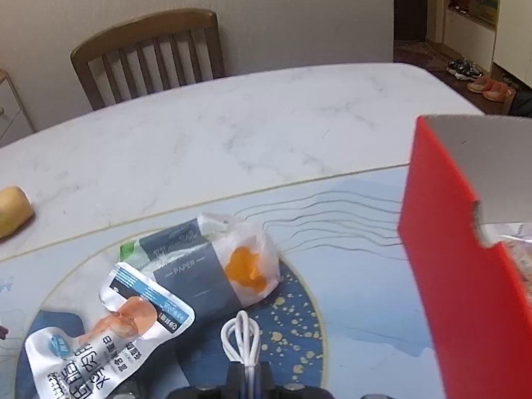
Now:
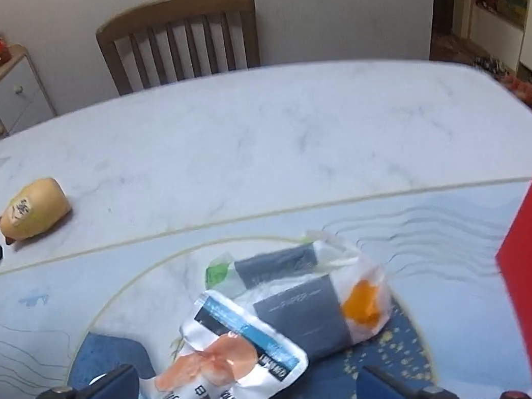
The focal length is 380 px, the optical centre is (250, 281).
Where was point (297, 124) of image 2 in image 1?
[228, 129]
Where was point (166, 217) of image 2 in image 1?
[108, 215]
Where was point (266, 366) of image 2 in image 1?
[163, 322]
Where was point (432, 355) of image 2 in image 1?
[323, 316]
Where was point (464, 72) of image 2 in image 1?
[402, 69]
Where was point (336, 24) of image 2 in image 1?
[298, 34]
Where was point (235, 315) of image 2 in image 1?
[139, 282]
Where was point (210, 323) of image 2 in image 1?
[122, 289]
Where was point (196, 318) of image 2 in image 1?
[111, 286]
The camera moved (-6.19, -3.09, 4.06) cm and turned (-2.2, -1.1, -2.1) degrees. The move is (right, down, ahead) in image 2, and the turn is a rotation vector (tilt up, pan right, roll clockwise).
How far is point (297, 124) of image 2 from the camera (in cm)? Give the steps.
In image 1: (228, 129)
Lens distortion: too large to triangulate
Depth by eye ≈ 38.4 cm
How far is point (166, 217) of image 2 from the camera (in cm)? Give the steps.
In image 1: (108, 215)
Lens distortion: too large to triangulate
Depth by eye ≈ 32.5 cm
